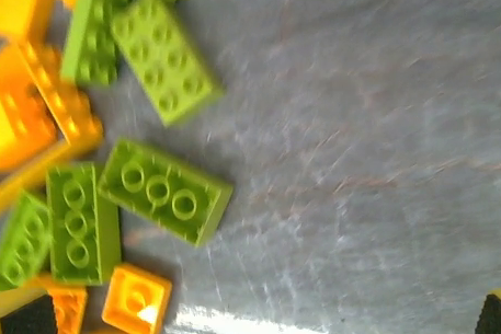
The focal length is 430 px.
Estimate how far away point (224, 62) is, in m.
0.23
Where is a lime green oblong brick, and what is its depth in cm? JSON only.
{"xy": [163, 191], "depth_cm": 22.8}
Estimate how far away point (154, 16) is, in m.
0.22
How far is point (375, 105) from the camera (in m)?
0.21
